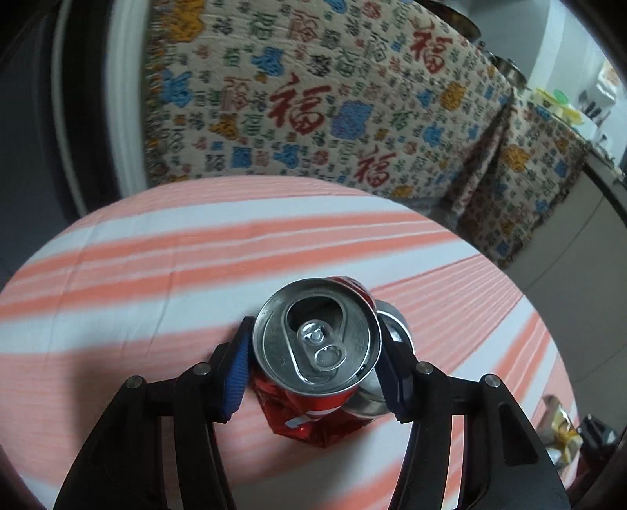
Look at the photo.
### By what amount is the point at (x=135, y=215) deeper than the crushed red can at (x=317, y=348)?
2.4 inches

### By what amount is the point at (x=319, y=146) deeper than the point at (x=136, y=276)?
14.4 inches

### By what amount is the point at (x=153, y=90) deeper than the point at (x=152, y=350)?
6.8 inches

### distance from camera to the point at (x=303, y=180)?
9.5 inches

### Measure the straight-line distance from the point at (x=454, y=399) to the crushed red can at (x=317, y=348).
2.2 inches

### Please tell me the depth of the point at (x=454, y=399) as seen from the camera.
2.4 inches

